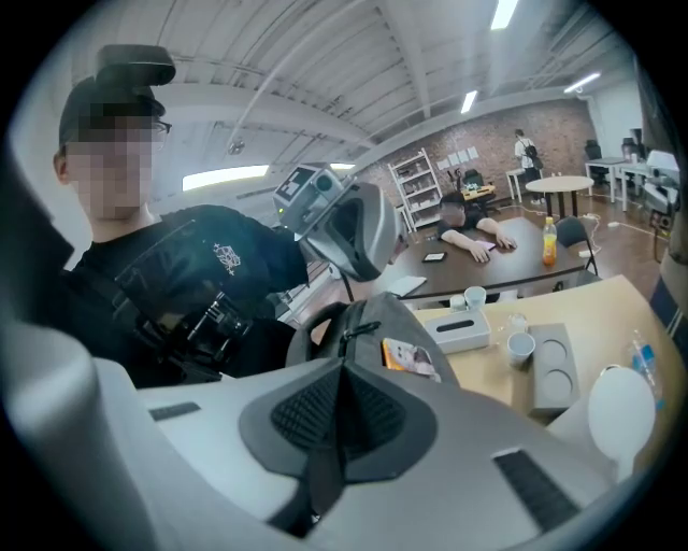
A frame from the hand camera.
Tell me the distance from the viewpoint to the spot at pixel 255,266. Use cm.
30.3 cm
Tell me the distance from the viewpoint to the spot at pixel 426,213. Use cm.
385.0 cm
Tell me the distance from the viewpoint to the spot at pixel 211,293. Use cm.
19.8 cm
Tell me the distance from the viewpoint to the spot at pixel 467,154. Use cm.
278.6 cm
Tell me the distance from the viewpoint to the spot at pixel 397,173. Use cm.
374.8 cm
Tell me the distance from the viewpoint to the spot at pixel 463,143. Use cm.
270.4 cm
